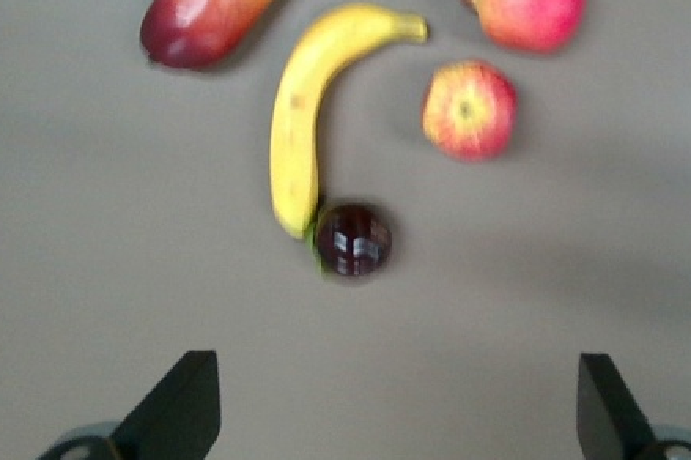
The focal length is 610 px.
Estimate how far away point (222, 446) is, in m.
0.52
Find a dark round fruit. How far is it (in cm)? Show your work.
Pixel: (351, 238)
Edges: (314, 240), (391, 240)
Apparent span = 391 - 314 = 77 px
True span ~ 5.7 cm
Distance = focal length * true span / apparent span = 610 * 5.7 / 77 = 45.2 cm
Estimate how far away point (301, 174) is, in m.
0.46
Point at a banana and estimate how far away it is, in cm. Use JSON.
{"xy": [309, 114], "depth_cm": 45.3}
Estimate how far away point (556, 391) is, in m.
0.50
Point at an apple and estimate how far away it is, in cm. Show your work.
Pixel: (469, 107)
Edges: (469, 62), (469, 159)
Apparent span = 159 - 62 = 97 px
True span ~ 6.8 cm
Distance = focal length * true span / apparent span = 610 * 6.8 / 97 = 42.8 cm
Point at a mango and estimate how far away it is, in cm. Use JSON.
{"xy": [210, 2], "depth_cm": 43.0}
